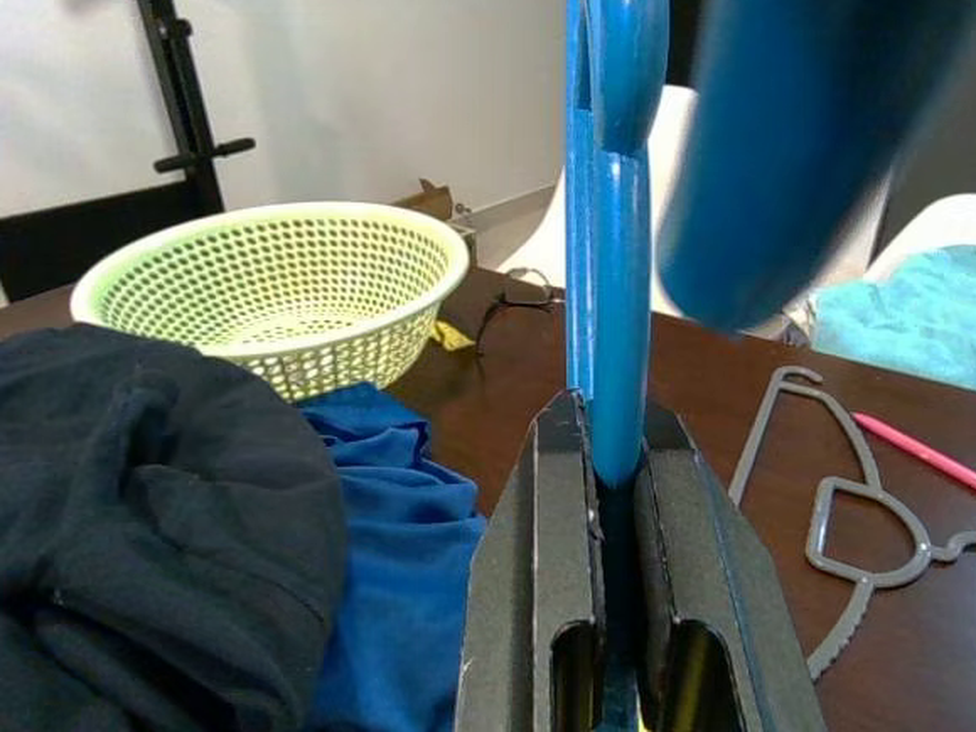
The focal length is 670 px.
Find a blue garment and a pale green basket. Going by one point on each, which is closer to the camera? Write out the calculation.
Blue garment: pixel (388, 680), depth: about 25.3 cm
Pale green basket: pixel (321, 297), depth: about 66.3 cm
Comparison: 25.3 < 66.3
Closer to the camera: blue garment
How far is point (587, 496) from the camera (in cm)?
7.7
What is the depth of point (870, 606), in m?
0.34
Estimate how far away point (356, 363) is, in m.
0.48
